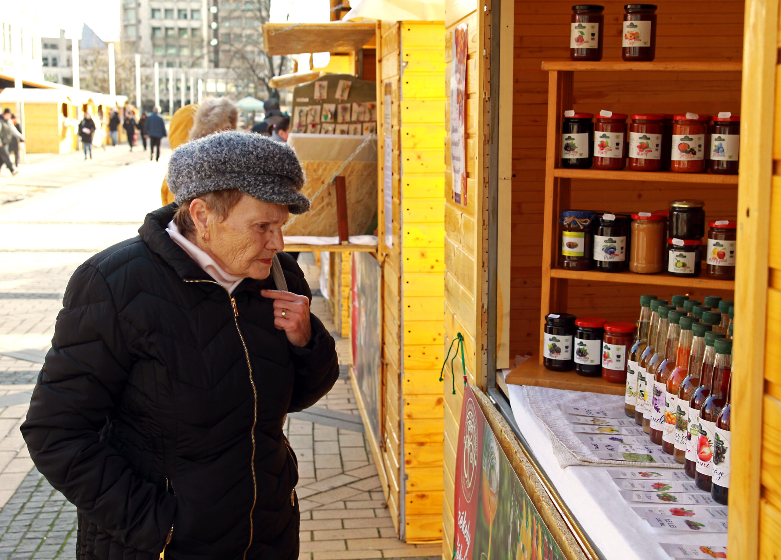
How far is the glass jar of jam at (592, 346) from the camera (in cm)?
287.9
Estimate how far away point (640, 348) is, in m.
2.584
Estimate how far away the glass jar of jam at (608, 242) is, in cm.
278.3
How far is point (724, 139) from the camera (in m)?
2.506
